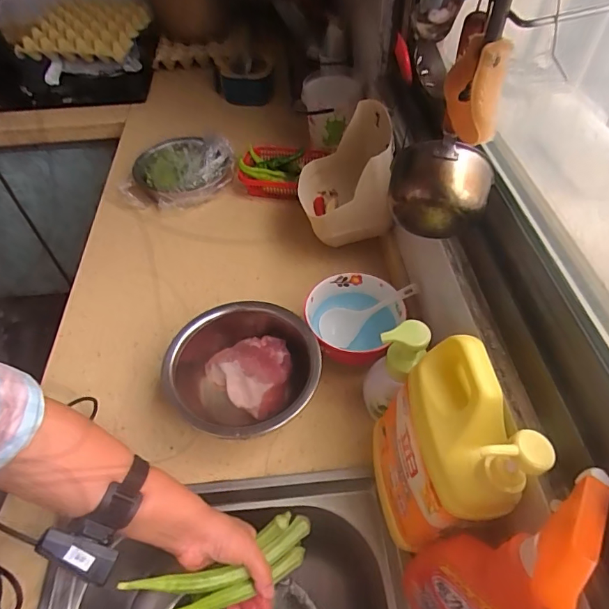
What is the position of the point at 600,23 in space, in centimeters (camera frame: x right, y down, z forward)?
(39.0, -37.0, 59.0)

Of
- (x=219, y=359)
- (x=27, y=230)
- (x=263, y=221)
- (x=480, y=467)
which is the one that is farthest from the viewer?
(x=27, y=230)

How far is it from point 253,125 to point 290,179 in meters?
0.540

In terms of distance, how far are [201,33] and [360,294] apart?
1.328 metres

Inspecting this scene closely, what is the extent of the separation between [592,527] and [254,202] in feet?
2.743

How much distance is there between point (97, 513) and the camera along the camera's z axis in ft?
1.387

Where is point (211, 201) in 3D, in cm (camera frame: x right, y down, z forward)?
(-19.9, -22.1, 95.8)

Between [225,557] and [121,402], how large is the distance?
0.276m

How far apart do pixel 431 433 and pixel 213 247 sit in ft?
2.041

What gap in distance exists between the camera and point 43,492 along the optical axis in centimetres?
40.8

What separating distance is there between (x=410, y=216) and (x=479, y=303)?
12.5cm

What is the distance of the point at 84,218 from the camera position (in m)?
1.396

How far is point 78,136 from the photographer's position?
1.326 meters

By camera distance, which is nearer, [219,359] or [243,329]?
[219,359]

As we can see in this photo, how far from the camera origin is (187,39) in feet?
5.145

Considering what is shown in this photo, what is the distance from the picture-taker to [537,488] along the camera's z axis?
356mm

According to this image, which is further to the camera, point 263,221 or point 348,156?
point 263,221

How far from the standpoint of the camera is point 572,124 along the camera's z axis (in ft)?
2.141

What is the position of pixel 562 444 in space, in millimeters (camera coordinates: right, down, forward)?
(212, 115, 368)

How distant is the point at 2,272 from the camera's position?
5.340 ft

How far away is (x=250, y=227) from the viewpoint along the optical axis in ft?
3.106

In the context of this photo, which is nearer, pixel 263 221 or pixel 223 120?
pixel 263 221

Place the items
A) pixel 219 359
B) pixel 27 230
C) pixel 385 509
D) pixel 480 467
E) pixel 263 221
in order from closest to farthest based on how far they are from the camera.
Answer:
pixel 480 467, pixel 385 509, pixel 219 359, pixel 263 221, pixel 27 230
